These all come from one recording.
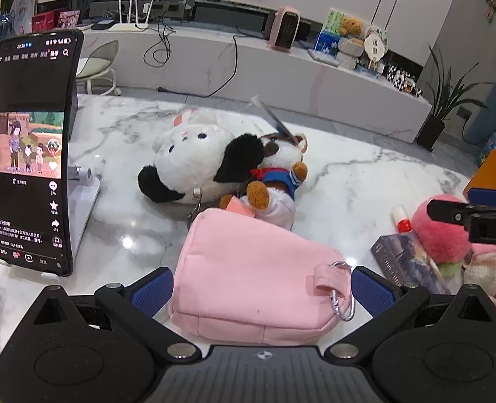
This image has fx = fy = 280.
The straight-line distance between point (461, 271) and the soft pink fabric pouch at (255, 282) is 12 inches.
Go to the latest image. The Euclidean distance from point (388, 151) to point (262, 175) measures 13 inches.
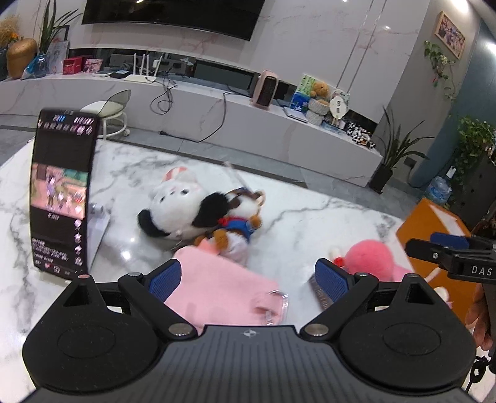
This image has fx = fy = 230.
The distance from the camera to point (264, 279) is 9 inches.
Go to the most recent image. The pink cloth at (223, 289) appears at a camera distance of 8 inches.
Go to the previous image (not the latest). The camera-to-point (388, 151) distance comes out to 18 inches.
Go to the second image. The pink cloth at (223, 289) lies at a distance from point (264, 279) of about 2 inches.
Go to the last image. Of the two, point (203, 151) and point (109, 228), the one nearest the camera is point (109, 228).
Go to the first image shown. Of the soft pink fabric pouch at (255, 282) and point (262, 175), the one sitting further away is point (262, 175).
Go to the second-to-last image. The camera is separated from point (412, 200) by 14 inches.
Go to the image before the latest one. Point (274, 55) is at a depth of 48 inches.
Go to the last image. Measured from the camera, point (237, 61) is 52 inches away.
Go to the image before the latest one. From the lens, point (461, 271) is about 11 inches away.
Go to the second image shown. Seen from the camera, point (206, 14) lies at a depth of 40 inches.
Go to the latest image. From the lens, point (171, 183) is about 11 inches away.
